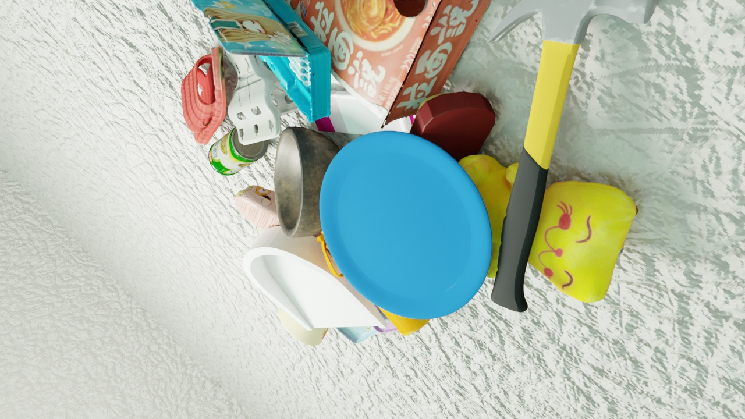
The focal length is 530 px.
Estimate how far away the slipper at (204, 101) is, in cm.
88.2
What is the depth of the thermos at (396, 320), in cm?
86.2
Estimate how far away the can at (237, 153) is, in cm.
93.4
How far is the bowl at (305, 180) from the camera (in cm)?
78.7
